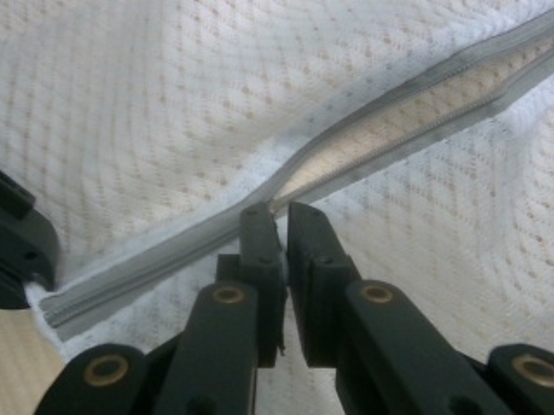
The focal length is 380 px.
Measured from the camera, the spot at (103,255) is 11.1 centimetres away.
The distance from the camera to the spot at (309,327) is 7.5 centimetres.
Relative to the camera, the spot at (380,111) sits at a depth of 13.8 centimetres.
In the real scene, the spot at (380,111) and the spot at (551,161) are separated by 6.0 centimetres, point to point.
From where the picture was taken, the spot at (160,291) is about 9.5 centimetres away.
